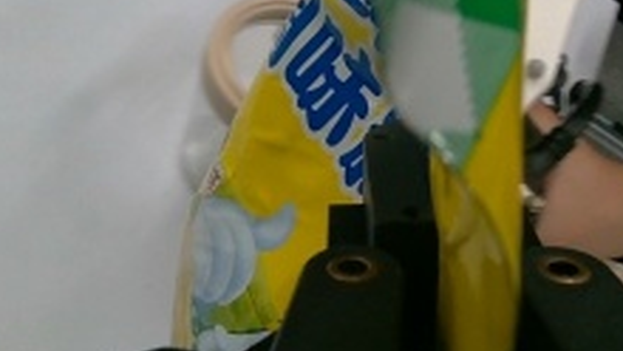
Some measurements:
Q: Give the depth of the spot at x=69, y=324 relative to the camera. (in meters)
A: 0.287 m.
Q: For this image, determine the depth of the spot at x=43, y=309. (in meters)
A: 0.287 m.
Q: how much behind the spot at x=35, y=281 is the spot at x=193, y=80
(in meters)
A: 0.074 m.
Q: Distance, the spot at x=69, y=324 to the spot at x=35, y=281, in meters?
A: 0.026 m.
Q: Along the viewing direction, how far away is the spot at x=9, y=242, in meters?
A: 0.296 m.
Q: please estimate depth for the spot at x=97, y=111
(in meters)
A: 0.339 m.
